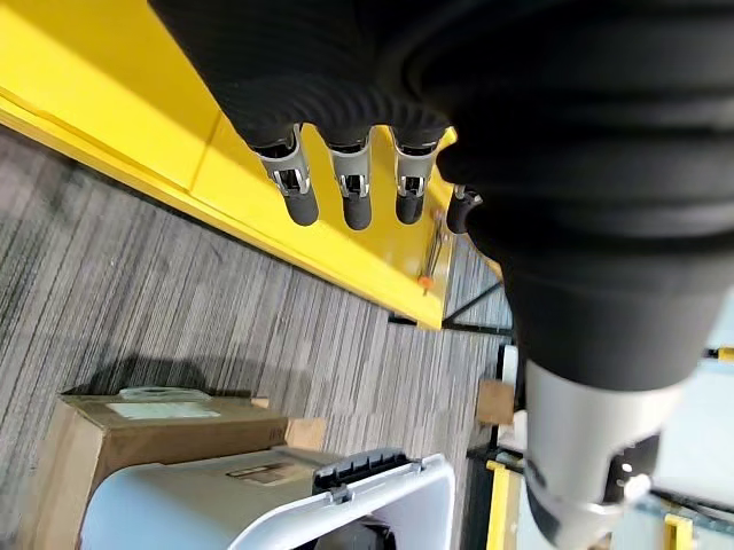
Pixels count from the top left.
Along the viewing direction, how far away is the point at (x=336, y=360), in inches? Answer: about 40.1 in
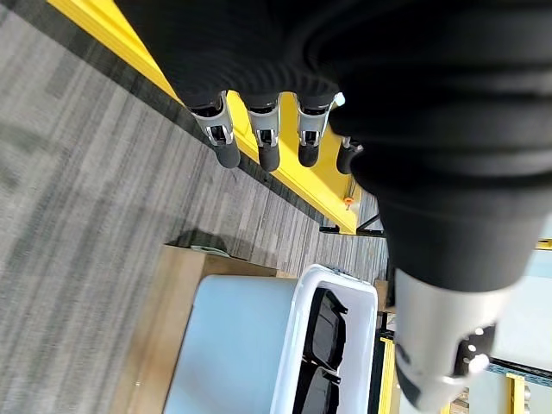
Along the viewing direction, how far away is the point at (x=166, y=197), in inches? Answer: about 28.8 in
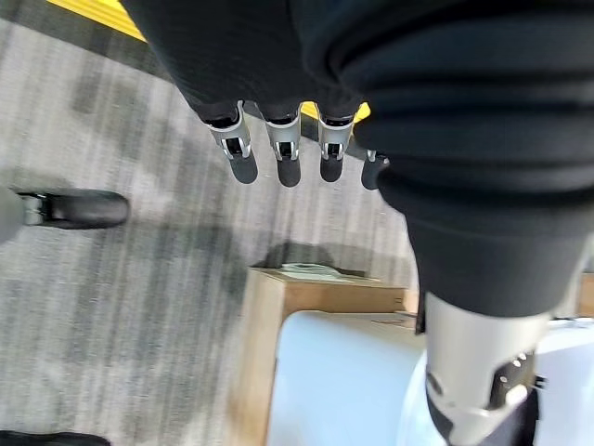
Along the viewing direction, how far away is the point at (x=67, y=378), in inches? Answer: about 19.5 in
